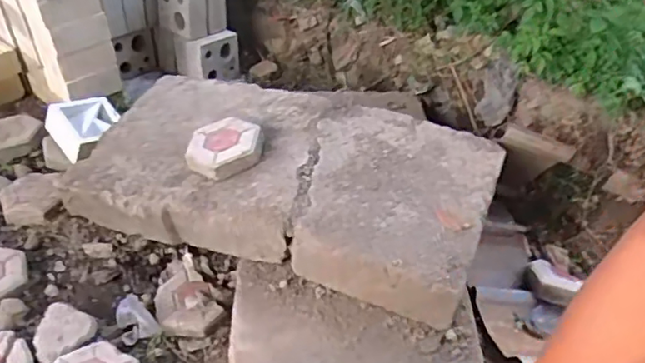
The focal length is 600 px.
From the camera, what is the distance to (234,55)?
2.450m

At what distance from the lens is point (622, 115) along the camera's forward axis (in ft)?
5.899

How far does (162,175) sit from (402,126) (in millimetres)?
713

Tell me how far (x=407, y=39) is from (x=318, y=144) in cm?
68.1

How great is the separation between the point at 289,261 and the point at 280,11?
136.2 centimetres

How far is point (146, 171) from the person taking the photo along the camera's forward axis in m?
1.712

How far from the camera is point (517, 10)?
1.999m

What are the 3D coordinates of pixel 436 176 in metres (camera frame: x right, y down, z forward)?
(0.309, -0.015, 1.633)

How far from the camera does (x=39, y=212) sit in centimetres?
177.3

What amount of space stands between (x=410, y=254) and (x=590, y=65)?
874 mm

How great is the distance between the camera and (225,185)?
5.240 feet

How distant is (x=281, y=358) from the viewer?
54.68 inches

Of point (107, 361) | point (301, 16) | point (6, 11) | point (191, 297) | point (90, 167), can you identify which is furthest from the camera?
point (301, 16)

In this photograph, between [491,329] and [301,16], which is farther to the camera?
[301,16]

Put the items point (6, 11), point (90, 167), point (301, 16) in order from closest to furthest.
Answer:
1. point (90, 167)
2. point (6, 11)
3. point (301, 16)

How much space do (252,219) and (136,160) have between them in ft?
1.570

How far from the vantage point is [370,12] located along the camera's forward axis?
2.281 m

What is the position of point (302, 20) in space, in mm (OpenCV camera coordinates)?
(-80, -661, 2468)

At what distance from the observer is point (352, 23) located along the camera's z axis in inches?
91.11

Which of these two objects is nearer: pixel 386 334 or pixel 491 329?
pixel 386 334

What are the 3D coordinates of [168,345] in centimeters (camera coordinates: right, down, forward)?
(-39.0, 41.8, 152.8)

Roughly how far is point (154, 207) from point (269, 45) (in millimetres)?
1172

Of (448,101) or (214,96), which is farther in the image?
(448,101)
